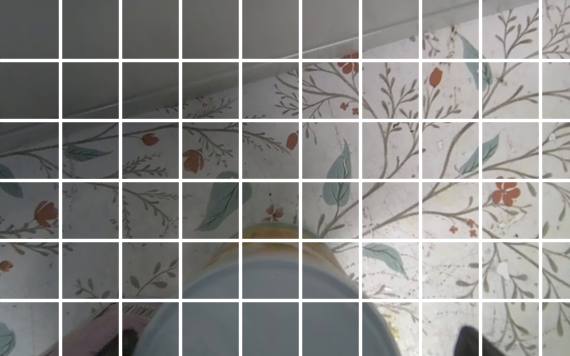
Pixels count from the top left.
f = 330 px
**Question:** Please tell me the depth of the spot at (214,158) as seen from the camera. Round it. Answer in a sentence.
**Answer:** Seen from the camera, the spot at (214,158) lies at a depth of 17cm.

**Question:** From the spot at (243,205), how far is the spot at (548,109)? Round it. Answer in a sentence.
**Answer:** The 3D distance between the spot at (243,205) and the spot at (548,109) comes to 17cm.

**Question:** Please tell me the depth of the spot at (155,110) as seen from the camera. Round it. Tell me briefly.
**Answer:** The spot at (155,110) is at a depth of 17cm.

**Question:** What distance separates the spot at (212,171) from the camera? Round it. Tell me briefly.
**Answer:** The scene depth at the spot at (212,171) is 17cm.

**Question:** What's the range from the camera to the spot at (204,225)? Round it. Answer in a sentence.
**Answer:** The distance between the camera and the spot at (204,225) comes out to 17cm.

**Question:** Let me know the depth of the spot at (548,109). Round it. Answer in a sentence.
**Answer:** From the viewpoint of this photo, the spot at (548,109) is 17cm away.

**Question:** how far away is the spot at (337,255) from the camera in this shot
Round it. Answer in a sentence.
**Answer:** Along the camera's viewing axis, the spot at (337,255) is 17cm out.

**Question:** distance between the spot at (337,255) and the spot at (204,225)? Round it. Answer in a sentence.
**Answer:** The vector from the spot at (337,255) to the spot at (204,225) has a length of 7cm.

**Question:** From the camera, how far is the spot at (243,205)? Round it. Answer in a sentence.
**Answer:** The estimated depth of the spot at (243,205) from the camera is 17cm.

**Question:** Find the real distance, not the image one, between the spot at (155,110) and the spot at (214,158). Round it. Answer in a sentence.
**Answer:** A straight line from the spot at (155,110) to the spot at (214,158) would be 4cm long.

